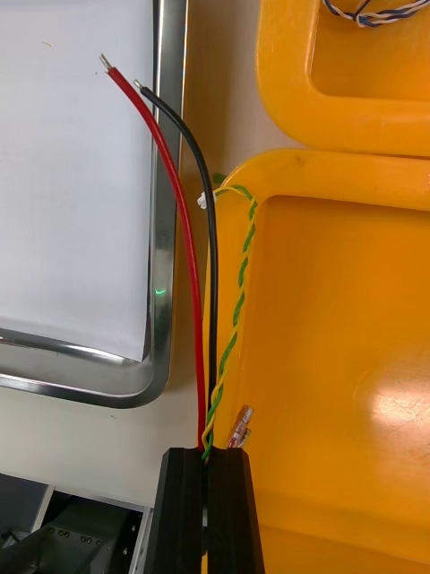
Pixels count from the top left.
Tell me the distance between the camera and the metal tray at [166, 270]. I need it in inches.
7.4
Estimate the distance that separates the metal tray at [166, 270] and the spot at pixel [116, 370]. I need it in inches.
3.4
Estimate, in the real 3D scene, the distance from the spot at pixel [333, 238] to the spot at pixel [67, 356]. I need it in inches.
7.3
